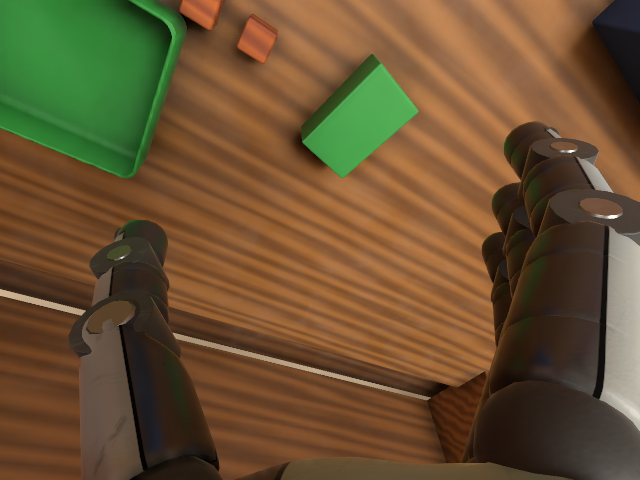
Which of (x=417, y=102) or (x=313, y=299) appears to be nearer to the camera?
(x=417, y=102)

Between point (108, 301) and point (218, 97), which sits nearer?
point (108, 301)

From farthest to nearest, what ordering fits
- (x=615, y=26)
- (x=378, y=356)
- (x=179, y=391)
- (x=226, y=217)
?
1. (x=378, y=356)
2. (x=226, y=217)
3. (x=615, y=26)
4. (x=179, y=391)

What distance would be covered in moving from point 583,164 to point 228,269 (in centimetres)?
36.6

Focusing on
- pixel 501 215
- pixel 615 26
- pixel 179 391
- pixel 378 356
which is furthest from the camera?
pixel 378 356

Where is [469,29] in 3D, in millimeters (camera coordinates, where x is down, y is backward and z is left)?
(-161, -255, -115)

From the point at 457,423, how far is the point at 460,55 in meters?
0.622

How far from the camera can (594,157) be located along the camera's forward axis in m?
0.088

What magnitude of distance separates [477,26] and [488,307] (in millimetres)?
373

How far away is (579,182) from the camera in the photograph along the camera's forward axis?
77 millimetres

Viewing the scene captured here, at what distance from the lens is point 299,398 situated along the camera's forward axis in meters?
0.539

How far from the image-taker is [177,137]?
0.293 m

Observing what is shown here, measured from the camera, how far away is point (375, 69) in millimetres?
237

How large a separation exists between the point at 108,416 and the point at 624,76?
410mm

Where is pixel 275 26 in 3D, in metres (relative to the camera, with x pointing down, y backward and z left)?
(-0.157, -0.245, 0.033)

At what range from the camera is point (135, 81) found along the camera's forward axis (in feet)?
0.849

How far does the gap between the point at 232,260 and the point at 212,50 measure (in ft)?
0.718

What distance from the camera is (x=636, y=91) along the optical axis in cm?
28.8

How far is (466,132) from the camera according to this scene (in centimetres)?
30.9

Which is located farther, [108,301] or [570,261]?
[108,301]

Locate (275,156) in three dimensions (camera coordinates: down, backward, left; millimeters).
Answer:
(-78, -311, 42)

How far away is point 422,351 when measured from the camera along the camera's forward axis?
0.553m

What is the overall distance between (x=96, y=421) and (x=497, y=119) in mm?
346
